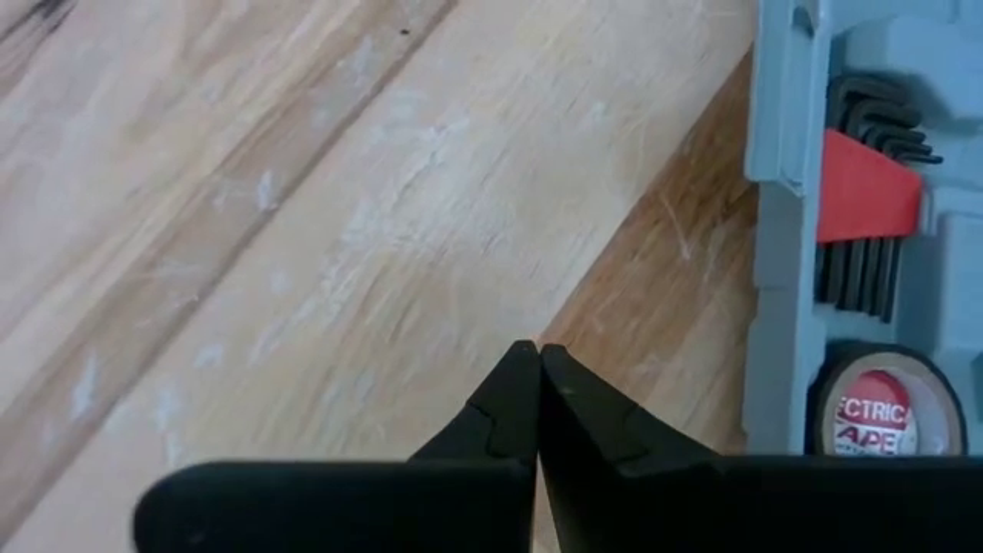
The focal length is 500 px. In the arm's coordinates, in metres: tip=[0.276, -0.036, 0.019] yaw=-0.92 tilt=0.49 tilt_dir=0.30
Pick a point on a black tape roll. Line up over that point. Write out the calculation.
Black tape roll: at (854, 427)
Going straight down, the gripper lands at: (519, 363)
Offset right in the image ≈ 0.084 m
Offset up in the image ≈ -0.016 m
Image right, in the arm's axes = (cos(yaw), sin(yaw)) = (cos(-0.92), sin(-0.92)) = (0.606, -0.796)
Image up, in the arm's axes = (-sin(yaw), cos(yaw)) = (0.796, 0.606)
Move = offset right * image right + offset up * image up = 0.084 * (0.606, -0.796) + (-0.016) * (0.796, 0.606) = (0.038, -0.077) m
New position = tip + move = (0.276, -0.036) + (0.038, -0.077) = (0.314, -0.113) m
Distance to move = sqrt(0.038^2 + (-0.077)^2) = 0.086 m
Lined up before moving (within 0.02 m)? 0.086 >= 0.02, so no
